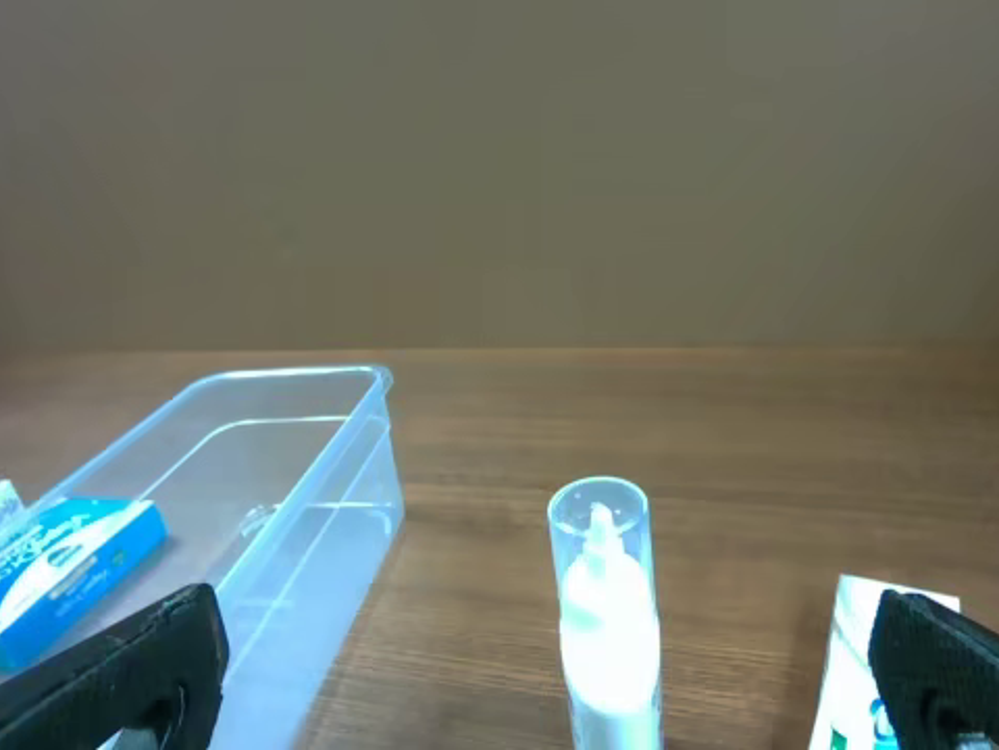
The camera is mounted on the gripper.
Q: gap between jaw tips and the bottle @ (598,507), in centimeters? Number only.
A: 10.0
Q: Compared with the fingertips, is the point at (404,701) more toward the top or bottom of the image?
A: bottom
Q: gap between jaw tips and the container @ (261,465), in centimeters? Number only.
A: 38.7
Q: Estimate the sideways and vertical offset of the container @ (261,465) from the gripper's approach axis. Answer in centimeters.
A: 19.6 left, then 16.0 down
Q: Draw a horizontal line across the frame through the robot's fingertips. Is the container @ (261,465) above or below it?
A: above
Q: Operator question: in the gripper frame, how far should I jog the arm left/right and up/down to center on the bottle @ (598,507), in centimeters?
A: 0.9 right, then 4.4 down
